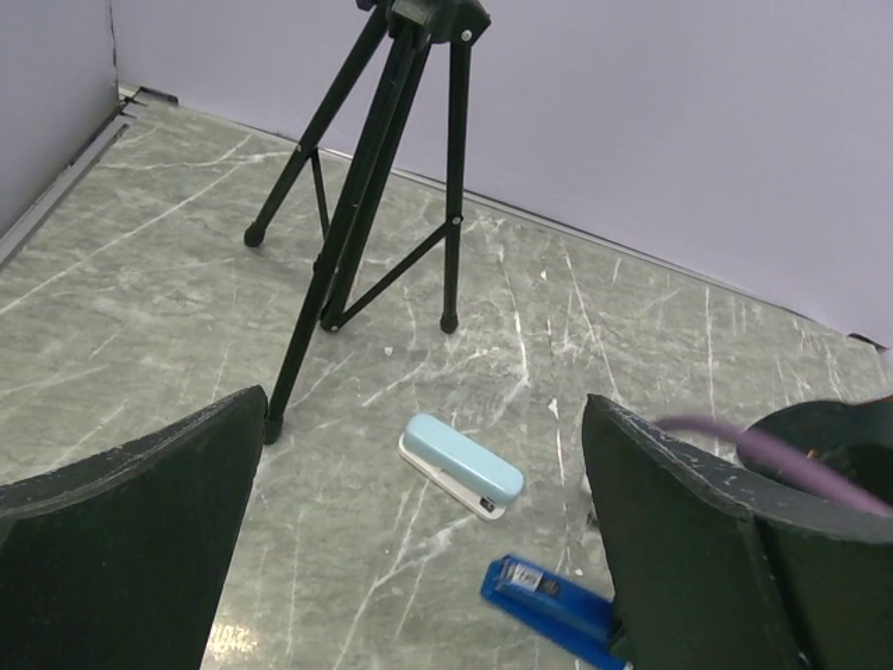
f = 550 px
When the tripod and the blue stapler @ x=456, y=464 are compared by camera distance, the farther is the blue stapler.
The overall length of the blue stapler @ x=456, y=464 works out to 10.0 cm.
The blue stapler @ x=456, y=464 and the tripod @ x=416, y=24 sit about 30.1 cm from each other.
